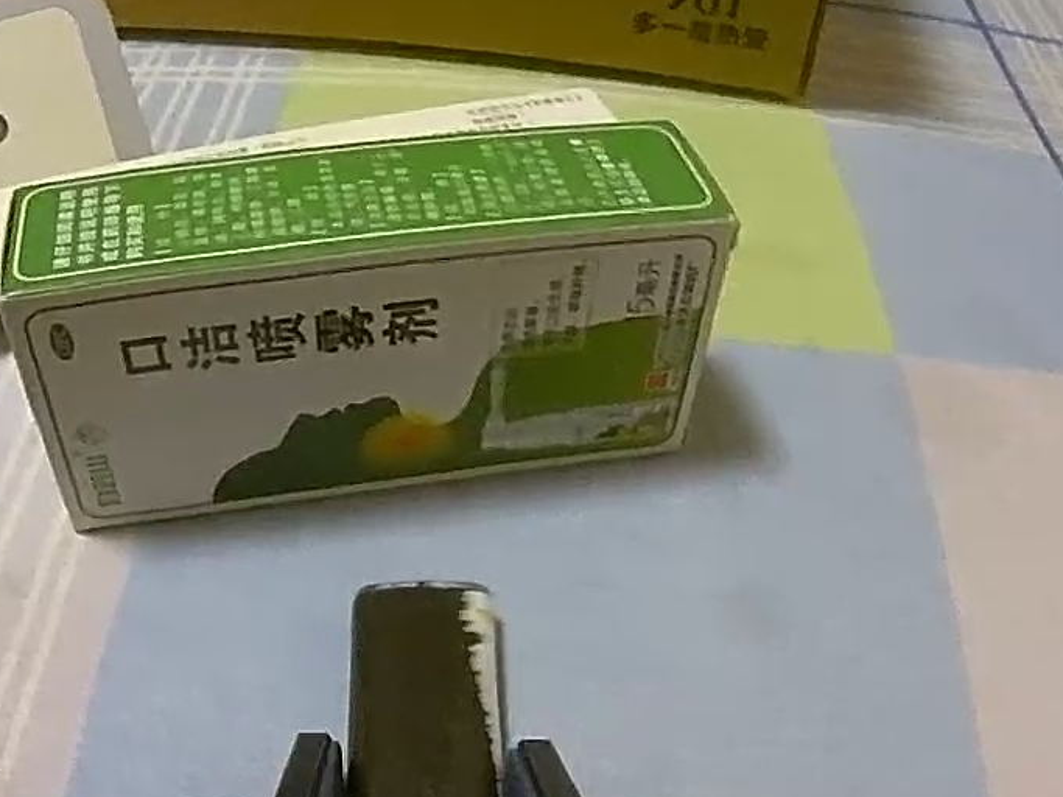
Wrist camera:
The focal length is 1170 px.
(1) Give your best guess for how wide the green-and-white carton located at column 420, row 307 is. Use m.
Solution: 0.06 m
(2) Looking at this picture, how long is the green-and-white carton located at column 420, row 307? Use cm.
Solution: 11 cm
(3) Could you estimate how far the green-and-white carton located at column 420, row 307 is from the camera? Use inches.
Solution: 7 in
